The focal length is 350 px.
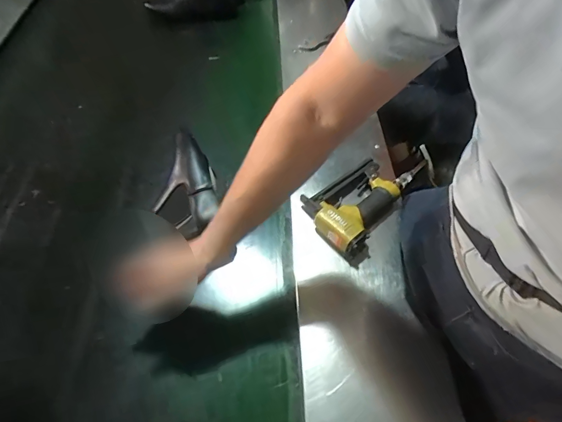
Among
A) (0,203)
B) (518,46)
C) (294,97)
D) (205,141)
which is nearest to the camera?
(518,46)

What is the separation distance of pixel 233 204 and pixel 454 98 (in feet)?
2.021

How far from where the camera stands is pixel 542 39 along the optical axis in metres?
0.198

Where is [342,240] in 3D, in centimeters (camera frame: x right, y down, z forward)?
(10.4, 4.9, 60.1)

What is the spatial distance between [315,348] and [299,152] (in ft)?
1.002

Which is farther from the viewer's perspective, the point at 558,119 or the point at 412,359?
the point at 412,359

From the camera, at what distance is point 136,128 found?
95.7cm

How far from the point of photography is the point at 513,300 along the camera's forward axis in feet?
1.100

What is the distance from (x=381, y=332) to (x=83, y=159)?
2.909ft

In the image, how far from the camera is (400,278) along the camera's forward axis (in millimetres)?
603

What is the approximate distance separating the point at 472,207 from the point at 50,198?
2.494 ft

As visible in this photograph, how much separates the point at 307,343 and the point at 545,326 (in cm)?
31.0

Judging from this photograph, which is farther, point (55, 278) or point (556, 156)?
point (55, 278)

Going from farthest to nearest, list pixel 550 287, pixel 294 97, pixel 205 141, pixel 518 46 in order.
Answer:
1. pixel 205 141
2. pixel 294 97
3. pixel 550 287
4. pixel 518 46

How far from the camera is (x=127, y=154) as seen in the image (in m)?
1.007

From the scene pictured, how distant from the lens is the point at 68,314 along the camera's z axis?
0.600 m

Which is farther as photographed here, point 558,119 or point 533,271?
point 533,271

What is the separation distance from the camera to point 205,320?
23.03 inches

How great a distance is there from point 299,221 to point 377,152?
10.31 inches

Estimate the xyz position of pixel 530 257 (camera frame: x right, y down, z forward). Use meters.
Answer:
(0.208, 0.038, 0.295)

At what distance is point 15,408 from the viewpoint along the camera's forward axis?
47.5 cm

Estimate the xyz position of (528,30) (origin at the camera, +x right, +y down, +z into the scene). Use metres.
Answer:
(0.141, -0.102, 0.201)

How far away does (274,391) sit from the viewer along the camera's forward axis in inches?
21.06
